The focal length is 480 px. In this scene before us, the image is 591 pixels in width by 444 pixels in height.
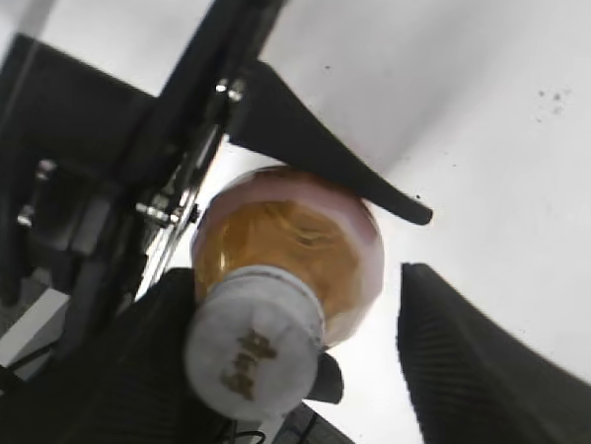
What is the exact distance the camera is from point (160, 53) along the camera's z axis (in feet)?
1.008

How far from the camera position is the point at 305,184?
141 mm

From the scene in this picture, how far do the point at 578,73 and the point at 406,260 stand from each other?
0.150m

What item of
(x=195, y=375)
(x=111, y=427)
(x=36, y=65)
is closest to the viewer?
(x=111, y=427)

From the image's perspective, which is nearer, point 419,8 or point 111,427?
point 111,427

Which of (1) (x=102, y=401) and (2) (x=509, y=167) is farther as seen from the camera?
(2) (x=509, y=167)

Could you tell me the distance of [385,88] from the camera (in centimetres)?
29.4

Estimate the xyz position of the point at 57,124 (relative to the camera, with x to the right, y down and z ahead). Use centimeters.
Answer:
(-5.9, -2.4, 12.1)

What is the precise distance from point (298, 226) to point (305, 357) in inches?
1.76

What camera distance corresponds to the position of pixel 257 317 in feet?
0.320

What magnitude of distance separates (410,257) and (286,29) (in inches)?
6.46

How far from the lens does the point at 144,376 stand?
0.082 m

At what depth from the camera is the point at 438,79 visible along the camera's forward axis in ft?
0.948

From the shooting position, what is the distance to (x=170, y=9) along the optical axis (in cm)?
30.0

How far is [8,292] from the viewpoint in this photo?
13.7 cm

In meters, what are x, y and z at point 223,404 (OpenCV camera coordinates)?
(-0.015, 0.037, 0.101)

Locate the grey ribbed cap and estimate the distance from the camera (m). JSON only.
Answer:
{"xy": [251, 342], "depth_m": 0.098}

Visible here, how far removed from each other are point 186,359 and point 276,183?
5.8cm
